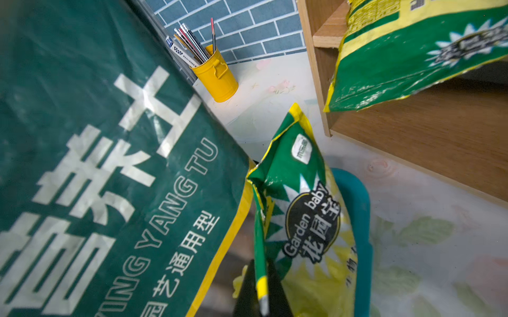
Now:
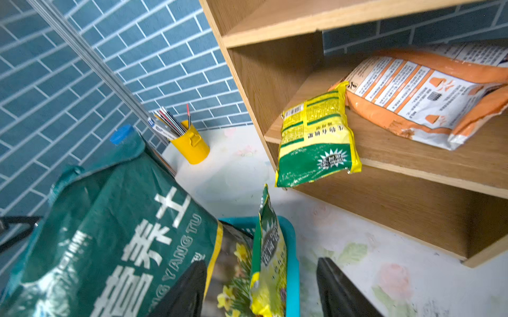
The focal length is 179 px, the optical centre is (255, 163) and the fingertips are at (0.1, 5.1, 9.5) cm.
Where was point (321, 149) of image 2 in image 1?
[442, 28]
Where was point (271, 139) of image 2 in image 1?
[324, 40]
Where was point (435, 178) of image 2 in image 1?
out of view
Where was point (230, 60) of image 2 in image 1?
out of view
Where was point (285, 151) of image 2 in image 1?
[354, 46]
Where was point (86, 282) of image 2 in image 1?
out of view
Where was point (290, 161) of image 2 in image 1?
[361, 63]
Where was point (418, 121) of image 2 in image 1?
out of view
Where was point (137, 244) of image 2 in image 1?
[76, 175]
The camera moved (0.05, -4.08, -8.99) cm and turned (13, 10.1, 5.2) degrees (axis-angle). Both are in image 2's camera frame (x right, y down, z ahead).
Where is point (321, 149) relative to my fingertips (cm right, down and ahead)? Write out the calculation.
Same point in image 1: (442, 28)
Lens distortion: small
Without the rotation = (442, 28) rotated by (-13, -10.1, -5.2) degrees = (361, 85)
Shift in y = 85 - 149 = -64 px
Pixels from centre = 85 - 163 = -78 px
Depth = (focal length * move down - pixels from centre * move ahead) / shift = (179 * (-4.08) - (-78) * (-8.99)) / (-64) = (-730.32 - 701.22) / (-64) = -1431.54 / (-64) = 22.4 cm
Right of the camera = (x - centre x) * depth / focal length = (321 - 255) * 22.4 / 179 = 8.3 cm
Down from the camera = (y - centre y) * depth / focal length = (149 - 163) * 22.4 / 179 = -1.8 cm
Offset = (right, down, depth) - fingertips = (8.3, -1.8, 22.4) - (0.1, 5.1, 9.5) = (8.2, -6.9, 12.9) cm
Would closing now pinch that exact spot? no
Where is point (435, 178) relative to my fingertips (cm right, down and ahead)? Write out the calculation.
Same point in image 1: out of view, so can't triangulate
Estimated depth: about 18.4 cm
Right of the camera: about 18.6 cm
Down from the camera: about 1.4 cm
Offset = (right, down, depth) - fingertips = (18.6, 1.4, 18.4) - (0.1, 5.1, 9.5) = (18.5, -3.7, 8.9) cm
Would closing now pinch that exact spot? no
